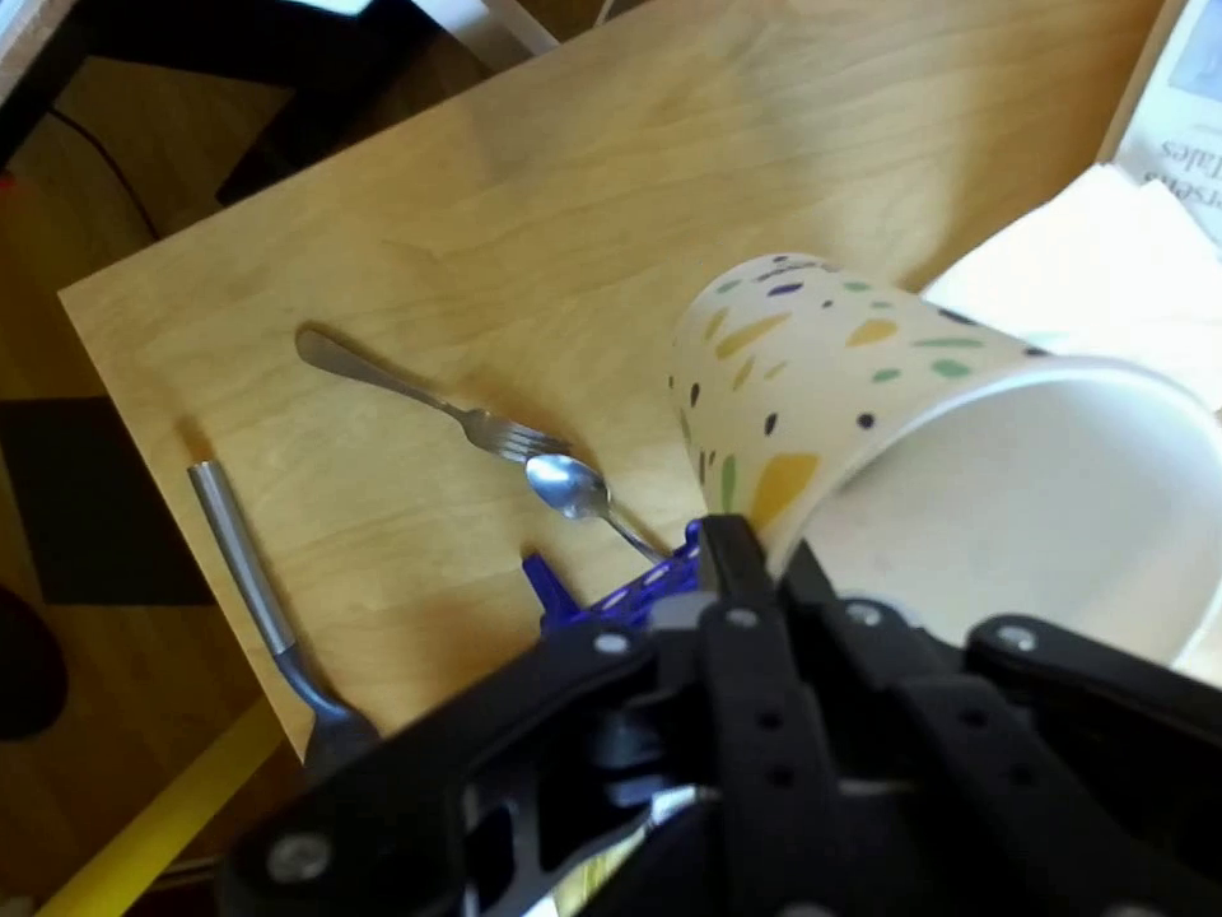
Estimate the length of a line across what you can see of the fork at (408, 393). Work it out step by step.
Physical size ≈ 19.6 cm
Opposite edges: (295, 342), (543, 454)
Apparent size = √((543 − 295)² + (454 − 342)²) = 272 px
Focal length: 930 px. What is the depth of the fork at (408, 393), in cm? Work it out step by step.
Distance = focal length × physical size ÷ apparent size = 930 × 19.6 ÷ 272 = 67.0 cm
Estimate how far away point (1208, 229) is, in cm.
51.6
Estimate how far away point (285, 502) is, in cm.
71.6
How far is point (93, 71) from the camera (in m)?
1.416
